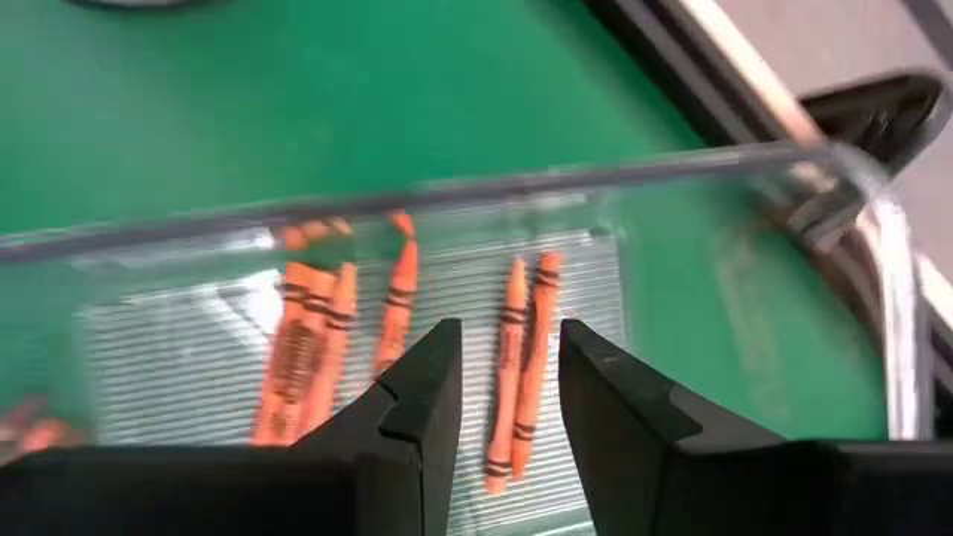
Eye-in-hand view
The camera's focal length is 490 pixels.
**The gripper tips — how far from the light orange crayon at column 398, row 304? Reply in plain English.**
About 8.1 cm from the light orange crayon at column 398, row 304.

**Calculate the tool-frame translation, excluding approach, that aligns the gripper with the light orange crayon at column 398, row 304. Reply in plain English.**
The alignment correction needed for the light orange crayon at column 398, row 304 in the gripper's frame is 3.8 cm left and 2.2 cm down.

